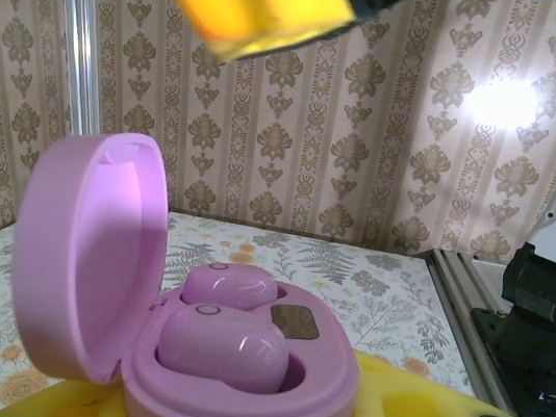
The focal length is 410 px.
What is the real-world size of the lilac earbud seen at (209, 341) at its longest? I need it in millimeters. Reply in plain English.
Along its longest axis, the lilac earbud seen at (209, 341) measures 20 millimeters.
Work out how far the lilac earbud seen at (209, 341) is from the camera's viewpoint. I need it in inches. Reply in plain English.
The lilac earbud seen at (209, 341) is at a depth of 2.4 inches.
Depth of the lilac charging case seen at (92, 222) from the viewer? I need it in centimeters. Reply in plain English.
From the lens, the lilac charging case seen at (92, 222) is about 7.1 centimeters away.
